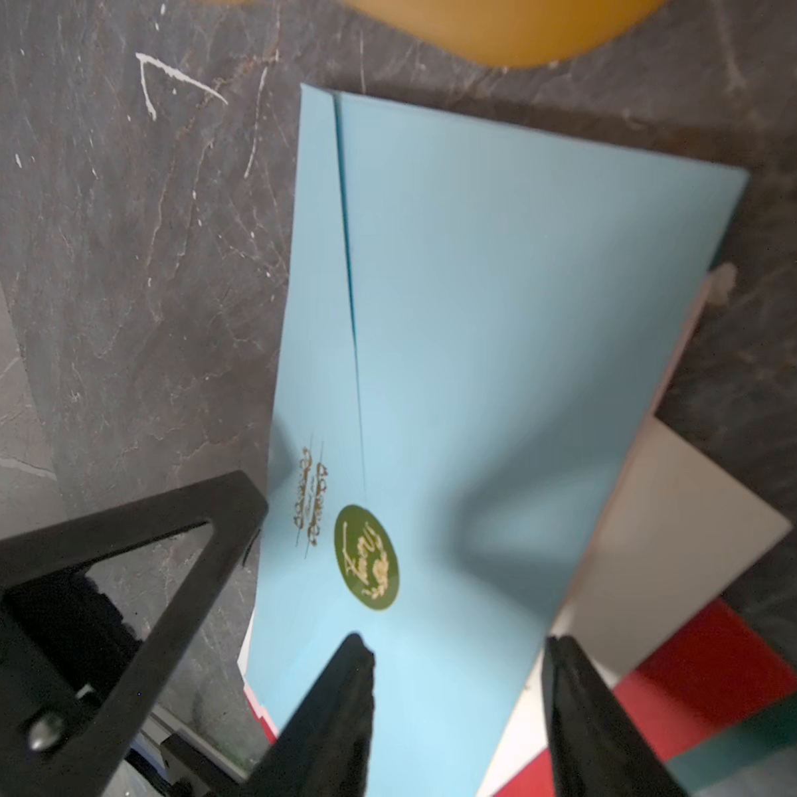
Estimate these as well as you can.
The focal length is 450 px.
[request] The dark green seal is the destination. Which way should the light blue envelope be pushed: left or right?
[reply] Left.
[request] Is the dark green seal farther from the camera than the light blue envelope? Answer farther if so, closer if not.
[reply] Farther.
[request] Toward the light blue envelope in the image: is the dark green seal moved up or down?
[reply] Up.
